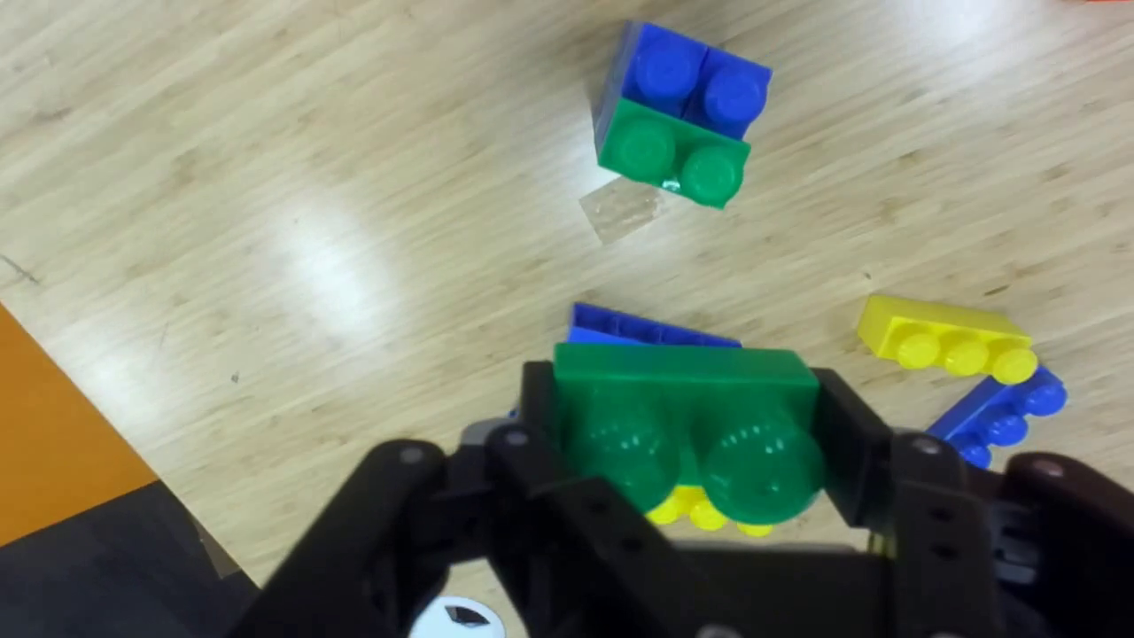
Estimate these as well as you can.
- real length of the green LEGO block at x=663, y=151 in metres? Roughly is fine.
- 0.06 m
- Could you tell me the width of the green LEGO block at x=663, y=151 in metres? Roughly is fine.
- 0.03 m
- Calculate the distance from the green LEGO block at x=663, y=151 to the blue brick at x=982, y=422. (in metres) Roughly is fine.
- 0.36 m
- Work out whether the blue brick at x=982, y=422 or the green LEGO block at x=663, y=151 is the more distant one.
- The blue brick
